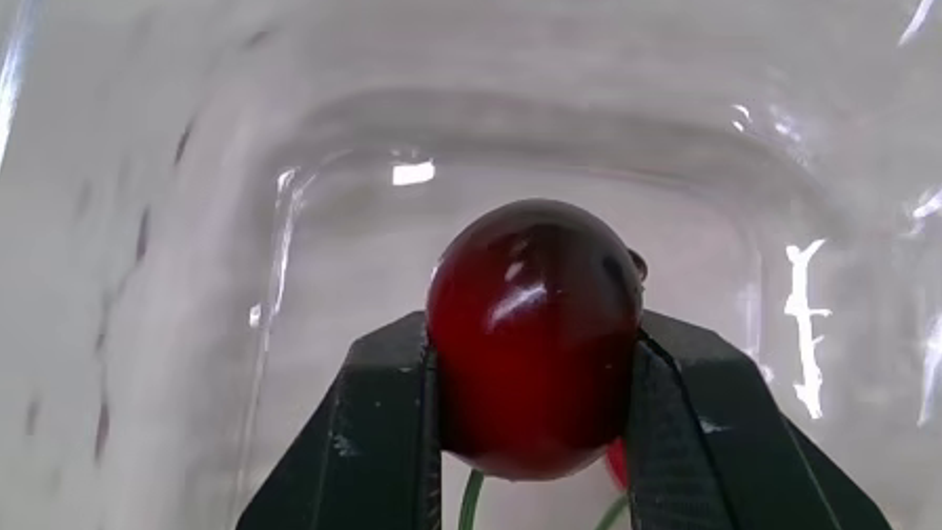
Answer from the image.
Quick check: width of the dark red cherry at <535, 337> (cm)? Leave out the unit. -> 2.2
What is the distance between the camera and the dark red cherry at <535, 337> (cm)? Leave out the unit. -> 8.3
